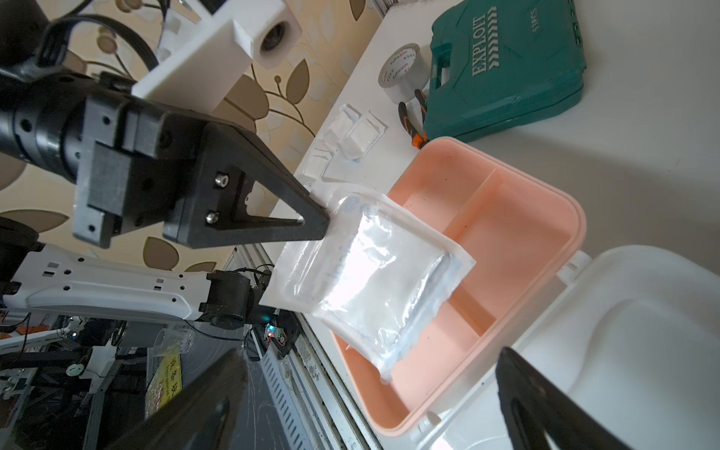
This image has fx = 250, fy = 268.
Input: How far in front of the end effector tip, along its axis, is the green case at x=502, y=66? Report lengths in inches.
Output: About 12.5in along the axis.
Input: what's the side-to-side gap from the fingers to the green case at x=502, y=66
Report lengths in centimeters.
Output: 17.6cm to the right, roughly.
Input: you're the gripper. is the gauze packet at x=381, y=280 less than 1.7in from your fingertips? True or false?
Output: false
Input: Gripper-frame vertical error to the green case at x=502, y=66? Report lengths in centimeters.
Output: You'd move 10.9cm up.
